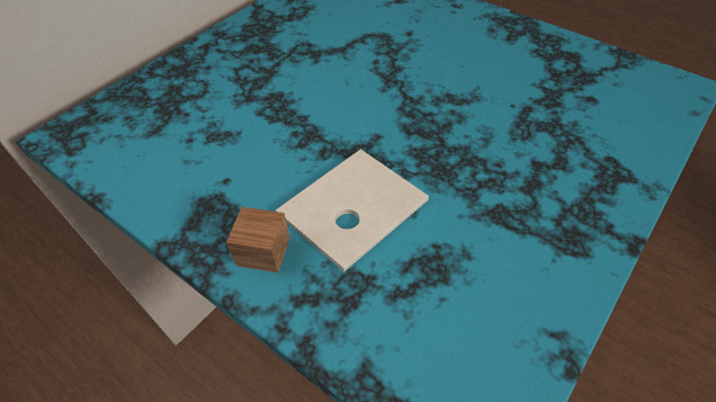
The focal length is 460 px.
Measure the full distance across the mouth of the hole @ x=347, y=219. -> 3.1 centimeters
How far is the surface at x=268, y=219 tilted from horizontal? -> 0°
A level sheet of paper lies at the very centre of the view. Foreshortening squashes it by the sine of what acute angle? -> 50°
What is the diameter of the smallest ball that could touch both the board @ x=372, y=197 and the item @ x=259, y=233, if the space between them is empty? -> 1.3 centimeters
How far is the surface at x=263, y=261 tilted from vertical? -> 0°
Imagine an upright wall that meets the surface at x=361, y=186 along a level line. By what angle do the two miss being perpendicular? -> 0°
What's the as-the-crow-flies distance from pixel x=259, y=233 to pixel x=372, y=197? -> 16.0 centimeters
